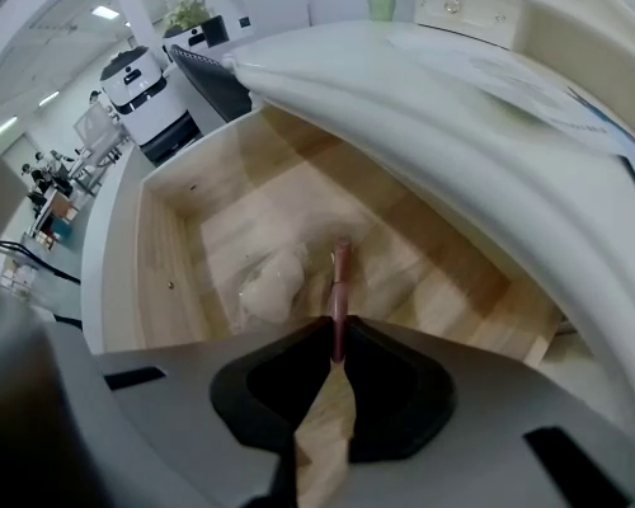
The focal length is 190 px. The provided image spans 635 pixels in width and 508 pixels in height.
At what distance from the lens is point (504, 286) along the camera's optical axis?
5.02 inches

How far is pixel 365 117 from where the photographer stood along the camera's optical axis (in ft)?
0.189

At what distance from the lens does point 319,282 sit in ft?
0.554

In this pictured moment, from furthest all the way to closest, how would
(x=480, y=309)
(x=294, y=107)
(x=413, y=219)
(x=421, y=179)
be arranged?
(x=413, y=219) > (x=480, y=309) > (x=294, y=107) > (x=421, y=179)

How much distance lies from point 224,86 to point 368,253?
0.421 metres

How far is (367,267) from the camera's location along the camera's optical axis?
0.542 ft

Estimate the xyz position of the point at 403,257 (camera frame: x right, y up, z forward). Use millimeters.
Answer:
(76, -4, 161)

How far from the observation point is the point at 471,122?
0.037 meters

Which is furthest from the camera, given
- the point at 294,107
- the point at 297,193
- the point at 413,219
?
the point at 297,193

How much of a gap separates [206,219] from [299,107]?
0.619 ft

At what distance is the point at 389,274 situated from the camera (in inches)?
6.25

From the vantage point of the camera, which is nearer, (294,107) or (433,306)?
(294,107)

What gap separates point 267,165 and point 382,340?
23.0 centimetres

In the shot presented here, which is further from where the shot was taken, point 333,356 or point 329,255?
point 329,255

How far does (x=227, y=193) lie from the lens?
227 mm

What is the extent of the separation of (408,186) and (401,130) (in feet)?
0.498

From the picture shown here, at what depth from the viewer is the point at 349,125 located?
6.5 centimetres

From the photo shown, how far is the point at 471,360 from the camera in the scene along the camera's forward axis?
0.185 feet

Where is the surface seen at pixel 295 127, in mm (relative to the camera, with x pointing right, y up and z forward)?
(-31, 153, 205)

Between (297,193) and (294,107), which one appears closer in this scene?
(294,107)

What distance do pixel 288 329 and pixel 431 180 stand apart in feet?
0.301

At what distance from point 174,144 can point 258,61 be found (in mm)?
2235

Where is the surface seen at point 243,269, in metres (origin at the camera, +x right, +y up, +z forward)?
(-0.073, -0.016, 0.187)
